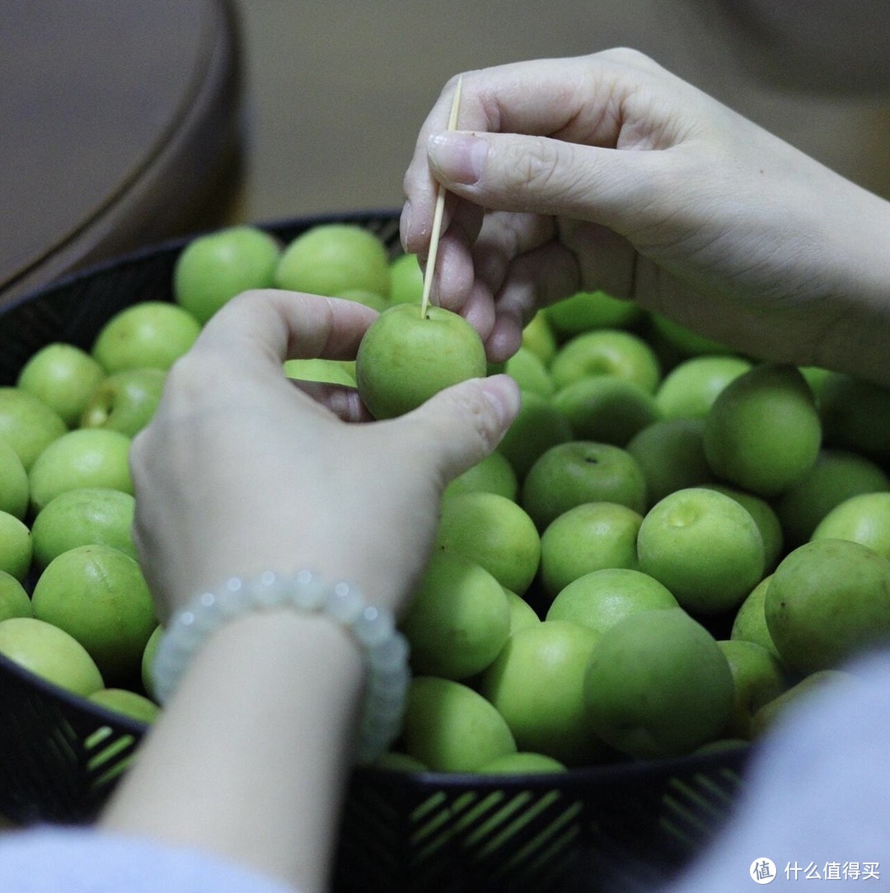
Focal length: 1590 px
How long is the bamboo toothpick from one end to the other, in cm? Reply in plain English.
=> Approximately 6.4 centimeters.
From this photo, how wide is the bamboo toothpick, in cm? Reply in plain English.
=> Maybe 0.2 centimeters.
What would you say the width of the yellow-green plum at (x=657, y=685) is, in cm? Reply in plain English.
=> About 3.5 centimeters, judging by the image.
